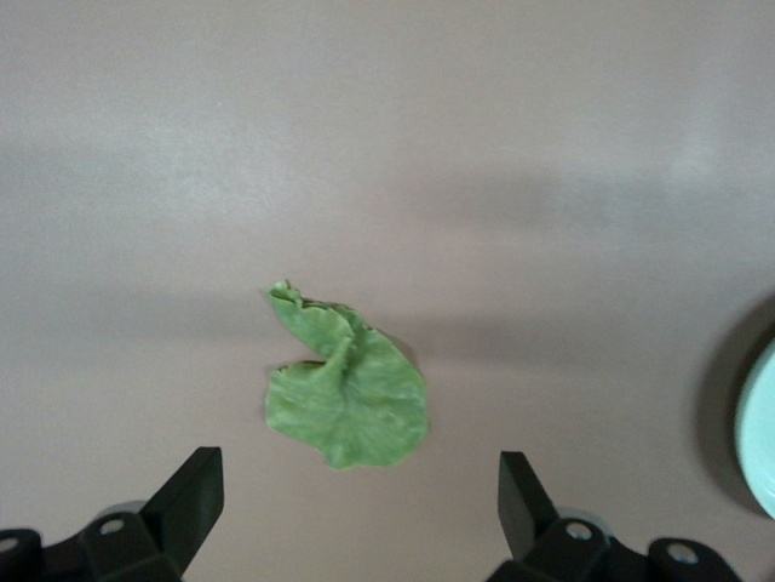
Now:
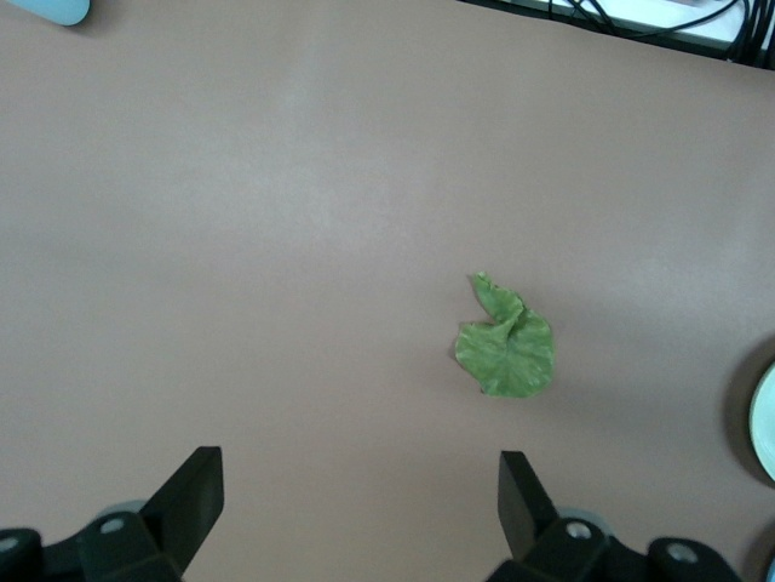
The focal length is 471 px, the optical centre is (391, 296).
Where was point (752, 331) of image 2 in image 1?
[728, 301]
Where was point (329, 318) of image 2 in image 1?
[60, 395]
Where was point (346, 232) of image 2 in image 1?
[41, 254]
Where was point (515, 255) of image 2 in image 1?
[327, 244]
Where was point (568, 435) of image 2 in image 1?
[469, 502]
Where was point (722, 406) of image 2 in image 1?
[692, 421]
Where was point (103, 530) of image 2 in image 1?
on the gripper
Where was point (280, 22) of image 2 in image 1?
out of view
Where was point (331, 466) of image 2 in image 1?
out of view
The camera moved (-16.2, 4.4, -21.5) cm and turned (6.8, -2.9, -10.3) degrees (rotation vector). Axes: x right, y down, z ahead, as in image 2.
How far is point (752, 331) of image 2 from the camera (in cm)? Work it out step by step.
Same point in image 1: (728, 301)
Lens distortion: small
Corrected for the turn = (728, 301) rotated by (-6.8, 2.9, 10.3) degrees = (759, 424)
Disparity in y = 424 - 331 = 93 px
Pixels from centre = 424 - 296 = 128 px
Depth = (focal length * move down - pixels from centre * move ahead) / disparity = (471 * 4.4 - 128 * (-21.5)) / 93 = (2072.4 - (-2752)) / 93 = 4824.4 / 93 = 51.9 cm
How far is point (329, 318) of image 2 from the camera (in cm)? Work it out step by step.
Same point in image 1: (60, 395)
Lens distortion: small
Corrected for the turn = (60, 395) rotated by (-6.8, 2.9, 10.3) degrees = (70, 391)
Disparity in x = 70 - 329 = -259 px
Pixels from centre = 70 - 391 = -321 px
Depth = (focal length * move right - pixels from centre * move ahead) / disparity = (471 * (-16.2) - (-321) * (-21.5)) / (-259) = (-7630.2 - 6901.5) / (-259) = -14531.7 / (-259) = 56.1 cm
